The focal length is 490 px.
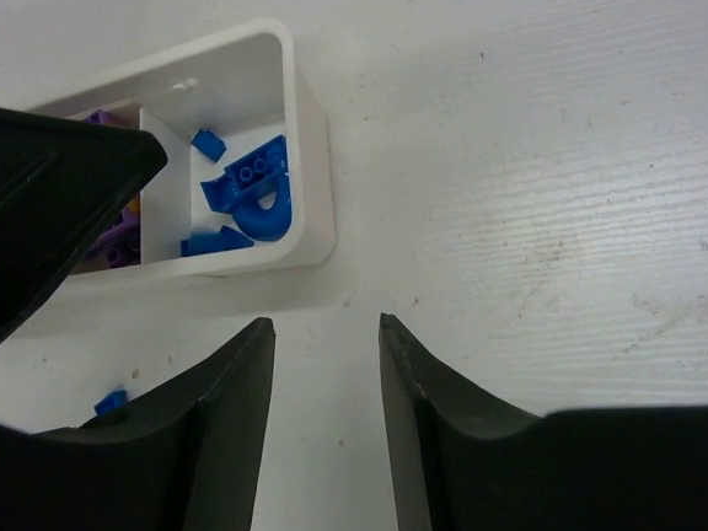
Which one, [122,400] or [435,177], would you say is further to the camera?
[122,400]

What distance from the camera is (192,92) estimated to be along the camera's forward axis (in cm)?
22.3

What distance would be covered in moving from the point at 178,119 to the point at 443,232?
14.4cm

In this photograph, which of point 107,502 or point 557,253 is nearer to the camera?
point 107,502

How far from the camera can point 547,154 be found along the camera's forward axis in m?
0.208

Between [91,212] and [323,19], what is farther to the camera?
[323,19]

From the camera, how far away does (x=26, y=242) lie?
0.429ft

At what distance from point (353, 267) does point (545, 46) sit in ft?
0.427

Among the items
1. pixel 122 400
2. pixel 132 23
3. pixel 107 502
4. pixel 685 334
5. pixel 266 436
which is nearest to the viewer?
pixel 107 502

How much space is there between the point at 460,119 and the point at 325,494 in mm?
182

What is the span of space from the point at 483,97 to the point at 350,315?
0.116m

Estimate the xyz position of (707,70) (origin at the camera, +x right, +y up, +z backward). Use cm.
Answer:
(14.0, 7.7, -19.3)

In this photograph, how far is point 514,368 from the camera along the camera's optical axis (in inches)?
7.94

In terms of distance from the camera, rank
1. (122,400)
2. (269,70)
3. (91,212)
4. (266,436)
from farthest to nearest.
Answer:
(122,400) → (266,436) → (269,70) → (91,212)

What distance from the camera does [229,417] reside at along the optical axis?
91mm

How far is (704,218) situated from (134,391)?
0.915 ft

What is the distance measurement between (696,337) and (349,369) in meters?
0.138

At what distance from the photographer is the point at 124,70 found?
210 millimetres

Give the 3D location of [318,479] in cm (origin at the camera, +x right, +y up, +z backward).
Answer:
(-1.6, -9.8, -22.2)

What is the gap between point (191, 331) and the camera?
0.255 metres

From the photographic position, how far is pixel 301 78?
197 millimetres

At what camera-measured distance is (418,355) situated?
0.108m

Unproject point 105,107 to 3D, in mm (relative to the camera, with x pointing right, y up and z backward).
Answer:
(-120, 76, -230)
